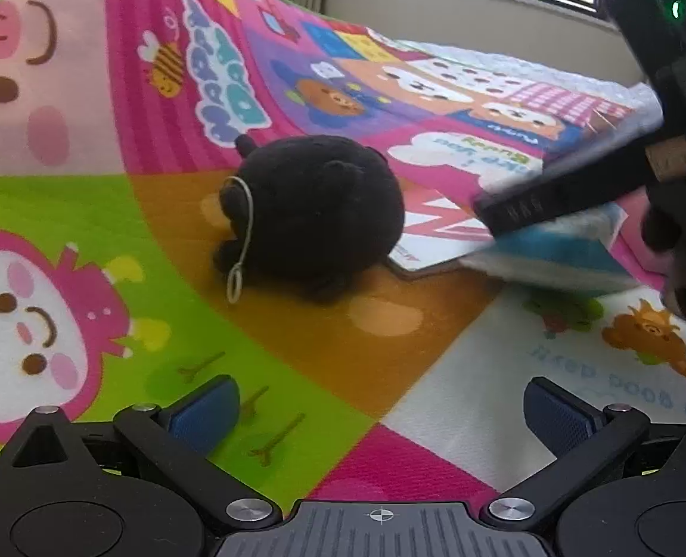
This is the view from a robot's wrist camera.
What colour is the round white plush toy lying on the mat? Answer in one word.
Black
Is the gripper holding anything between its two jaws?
No, the jaws are open with nothing held between them.
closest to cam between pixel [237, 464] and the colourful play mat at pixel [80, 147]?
pixel [237, 464]
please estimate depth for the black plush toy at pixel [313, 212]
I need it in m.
0.191
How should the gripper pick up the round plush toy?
Close the jaws gently around its soft body, taking care not to snag the loop of string.
